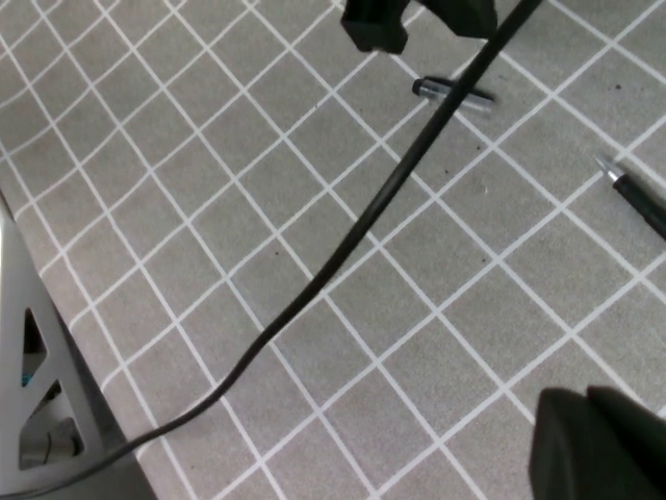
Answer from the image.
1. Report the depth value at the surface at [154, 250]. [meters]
0.341m or so.
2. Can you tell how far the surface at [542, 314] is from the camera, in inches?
About 10.9in.
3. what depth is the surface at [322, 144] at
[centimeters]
About 33.6cm from the camera.
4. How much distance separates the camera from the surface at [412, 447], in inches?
The camera is 10.7in from the surface at [412, 447].
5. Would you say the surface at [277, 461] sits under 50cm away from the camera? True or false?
True.
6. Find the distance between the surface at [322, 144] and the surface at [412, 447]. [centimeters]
I get 16.1cm.
